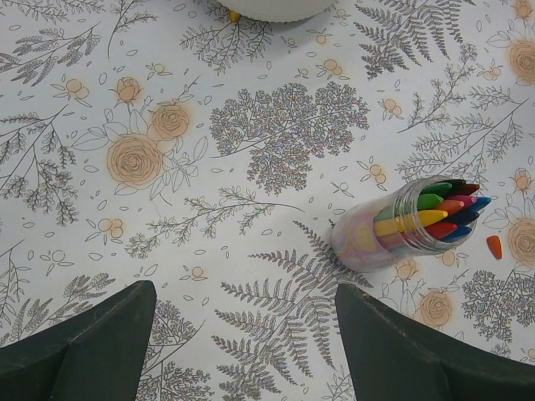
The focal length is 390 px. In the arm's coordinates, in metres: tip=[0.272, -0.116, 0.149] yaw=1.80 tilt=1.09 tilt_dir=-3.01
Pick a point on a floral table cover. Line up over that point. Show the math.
Floral table cover: at (183, 149)
Where the gripper would land: (213, 306)
Gap right in the image ~ -0.026 m
Gap up in the image ~ 0.115 m
Image right, in the arm's axes = (cos(yaw), sin(yaw)) = (cos(1.80), sin(1.80)) = (-0.227, 0.974)
Image up, in the arm's axes = (-sin(yaw), cos(yaw)) = (-0.974, -0.227)
Move = gap right * image right + gap up * image up = -0.026 * (-0.227, 0.974) + 0.115 * (-0.974, -0.227) = (-0.106, -0.051) m
New position = tip + move = (0.272, -0.116) + (-0.106, -0.051) = (0.166, -0.167) m
Length of the move = sqrt((-0.106)**2 + (-0.051)**2) = 0.118 m
Lined up before the move (within 0.02 m)? 0.118 >= 0.02, so no
